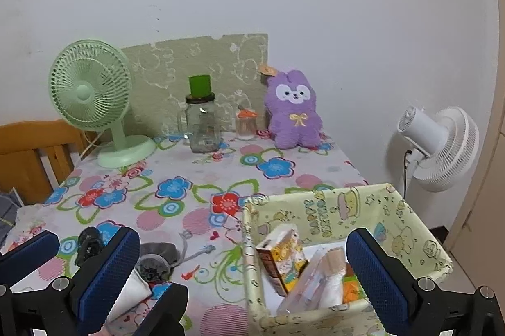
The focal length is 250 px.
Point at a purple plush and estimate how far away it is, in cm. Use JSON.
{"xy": [295, 123], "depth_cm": 60.2}
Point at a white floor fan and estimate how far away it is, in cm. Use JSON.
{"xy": [445, 141], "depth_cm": 57.7}
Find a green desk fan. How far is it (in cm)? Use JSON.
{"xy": [91, 84], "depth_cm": 44.4}
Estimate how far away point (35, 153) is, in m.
0.72
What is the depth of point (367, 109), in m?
0.74
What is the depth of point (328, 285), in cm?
23.6
